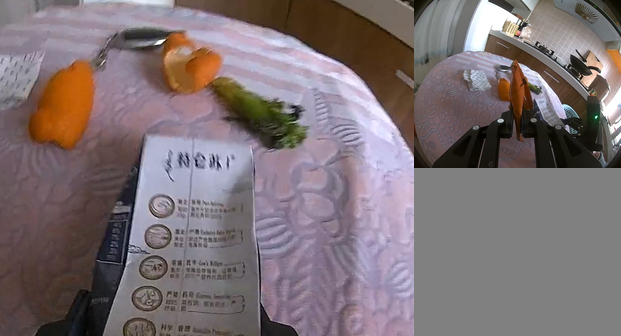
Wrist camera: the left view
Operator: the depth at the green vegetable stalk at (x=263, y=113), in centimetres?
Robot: I'd estimate 20.9cm.
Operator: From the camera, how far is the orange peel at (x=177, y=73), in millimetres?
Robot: I'd estimate 216mm.
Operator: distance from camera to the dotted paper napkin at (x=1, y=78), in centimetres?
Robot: About 21.4cm.
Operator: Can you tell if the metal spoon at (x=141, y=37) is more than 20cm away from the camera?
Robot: yes
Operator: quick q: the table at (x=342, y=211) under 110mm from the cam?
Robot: no
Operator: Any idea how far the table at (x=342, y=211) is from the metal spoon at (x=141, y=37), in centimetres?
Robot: Somewhere around 23.5cm.
